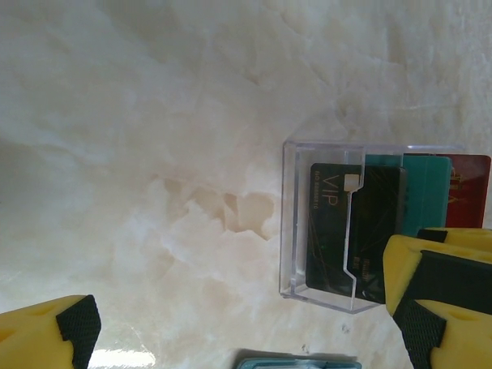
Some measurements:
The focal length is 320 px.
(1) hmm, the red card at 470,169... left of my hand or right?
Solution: Right
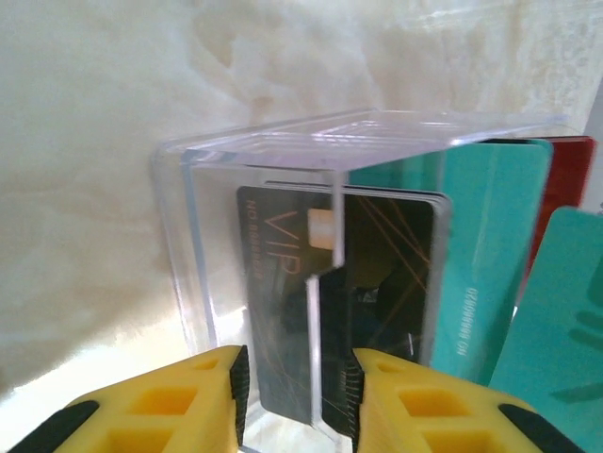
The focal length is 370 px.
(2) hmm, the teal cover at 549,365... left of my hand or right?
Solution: Right
